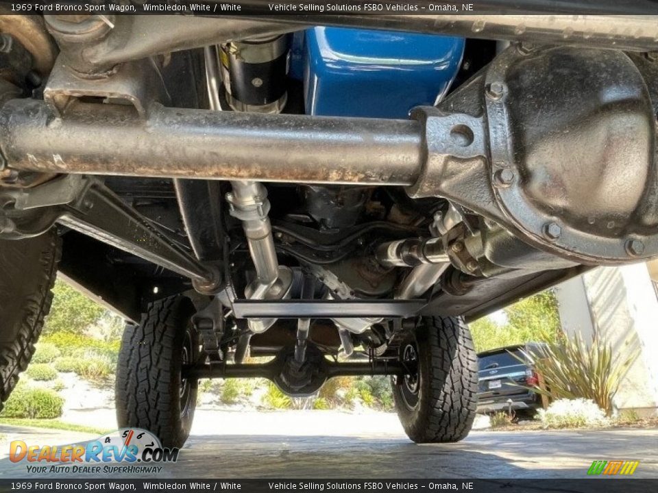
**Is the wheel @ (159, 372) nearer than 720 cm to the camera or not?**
Yep.

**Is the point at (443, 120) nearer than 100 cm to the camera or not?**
Nope.

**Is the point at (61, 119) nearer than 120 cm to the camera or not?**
Nope.

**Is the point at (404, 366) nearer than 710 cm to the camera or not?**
Yep.

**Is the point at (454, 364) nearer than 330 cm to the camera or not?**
Nope.

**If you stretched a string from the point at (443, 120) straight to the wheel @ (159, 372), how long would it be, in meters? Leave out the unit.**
2.518

